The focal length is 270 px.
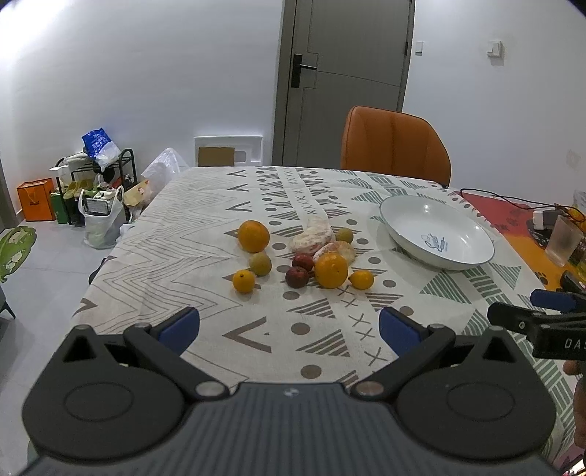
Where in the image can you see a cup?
(564, 240)

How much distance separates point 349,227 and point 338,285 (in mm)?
145

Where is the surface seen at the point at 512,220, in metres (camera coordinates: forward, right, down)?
(0.572, 0.619, -0.068)

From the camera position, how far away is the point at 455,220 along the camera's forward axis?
44.1 cm

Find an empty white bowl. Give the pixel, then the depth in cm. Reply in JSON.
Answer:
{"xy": [436, 231], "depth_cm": 43.9}

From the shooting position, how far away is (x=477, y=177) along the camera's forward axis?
107.0 cm

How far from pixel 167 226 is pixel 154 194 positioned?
1.435 m

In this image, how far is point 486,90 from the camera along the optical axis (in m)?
0.884

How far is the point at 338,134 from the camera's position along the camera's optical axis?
1744 millimetres

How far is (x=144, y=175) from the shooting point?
4.977 ft

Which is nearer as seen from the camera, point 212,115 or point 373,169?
point 373,169

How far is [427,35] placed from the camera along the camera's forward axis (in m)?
1.191

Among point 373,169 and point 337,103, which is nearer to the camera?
point 373,169

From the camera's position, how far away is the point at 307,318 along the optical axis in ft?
0.881

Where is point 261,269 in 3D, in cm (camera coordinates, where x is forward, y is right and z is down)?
(31.3, -3.4, 2.9)

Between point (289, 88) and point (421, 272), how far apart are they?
62.99 inches

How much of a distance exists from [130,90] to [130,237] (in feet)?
5.500

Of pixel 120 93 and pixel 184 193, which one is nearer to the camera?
pixel 184 193

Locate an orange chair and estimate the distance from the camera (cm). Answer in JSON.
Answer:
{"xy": [394, 147], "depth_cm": 90.8}

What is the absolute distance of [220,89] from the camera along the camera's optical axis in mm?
1501

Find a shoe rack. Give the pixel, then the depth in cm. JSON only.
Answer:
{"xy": [99, 183], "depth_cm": 149.1}
